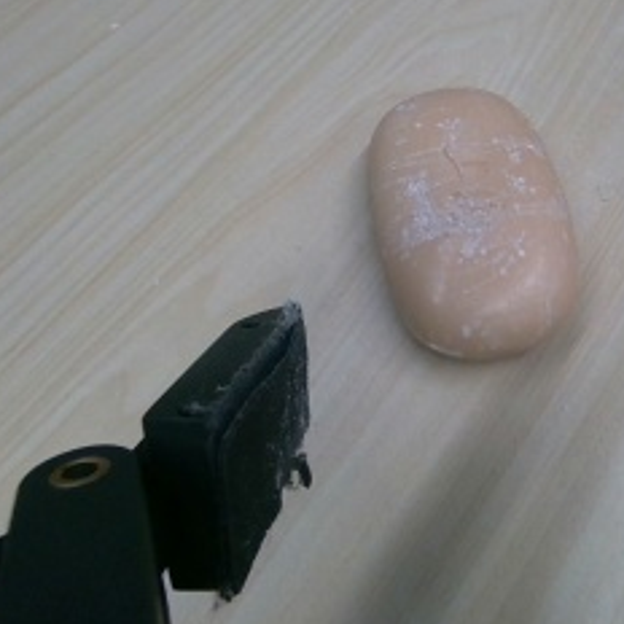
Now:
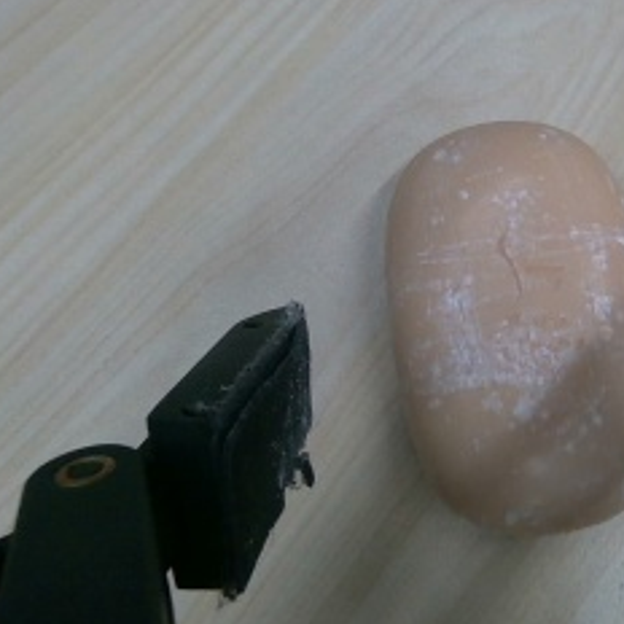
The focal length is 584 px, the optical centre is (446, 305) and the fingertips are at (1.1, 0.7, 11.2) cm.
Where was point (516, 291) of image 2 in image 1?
[457, 177]
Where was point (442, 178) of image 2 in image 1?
[403, 119]
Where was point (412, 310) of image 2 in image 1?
[386, 200]
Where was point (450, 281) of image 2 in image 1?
[411, 176]
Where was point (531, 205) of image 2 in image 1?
[464, 126]
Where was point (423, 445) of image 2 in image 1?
[399, 288]
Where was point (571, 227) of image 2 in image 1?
[493, 137]
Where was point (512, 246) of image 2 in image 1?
[453, 151]
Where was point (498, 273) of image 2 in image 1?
[445, 167]
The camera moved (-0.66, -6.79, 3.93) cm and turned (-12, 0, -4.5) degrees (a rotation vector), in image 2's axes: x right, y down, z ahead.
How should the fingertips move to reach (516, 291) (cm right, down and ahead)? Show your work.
In image 1: (457, 177)
Lens distortion: small
With the camera's turn undone = (457, 177) rotated by (12, 0, 4.5) degrees = (474, 42)
Parallax in y = 42 − 291 = -249 px
Pixels from centre = 42 − 305 = -263 px
Depth = (focal length × move down − pixels from centre × move ahead) ÷ parallax = (584 × (-6.79) − (-263) × 3.93) ÷ (-249) = (-3965.36 − (-1033.59)) ÷ (-249) = -2931.77 ÷ (-249) = 11.8 cm
Right of the camera = (x − centre x) × depth ÷ focal length = (516 − 446) × 11.8 ÷ 584 = 1.4 cm
Down from the camera = (y − centre y) × depth ÷ focal length = (291 − 305) × 11.8 ÷ 584 = -0.3 cm
Offset = (right, down, depth) − fingertips = (1.4, -0.3, 11.8) − (1.1, 0.7, 11.2) = (0.3, -1.0, 0.6) cm
Is that point where the fingertips would close? maybe
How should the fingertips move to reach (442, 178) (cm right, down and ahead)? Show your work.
In image 1: (403, 119)
Lens distortion: small
With the camera's turn undone = (403, 119) rotated by (12, 0, 4.5) degrees = (420, -31)
Parallax in y = -31 − 178 = -209 px
Pixels from centre = -31 − 305 = -336 px
Depth = (focal length × move down − pixels from centre × move ahead) ÷ parallax = (584 × (-6.79) − (-336) × 3.93) ÷ (-209) = (-3965.36 − (-1320.48)) ÷ (-209) = -2644.88 ÷ (-209) = 12.7 cm
Right of the camera = (x − centre x) × depth ÷ focal length = (442 − 446) × 12.7 ÷ 584 = -0.1 cm
Down from the camera = (y − centre y) × depth ÷ focal length = (178 − 305) × 12.7 ÷ 584 = -2.8 cm
Offset = (right, down, depth) − fingertips = (-0.1, -2.8, 12.7) − (1.1, 0.7, 11.2) = (-1.2, -3.5, 1.5) cm
Is that point where the fingertips would close? no
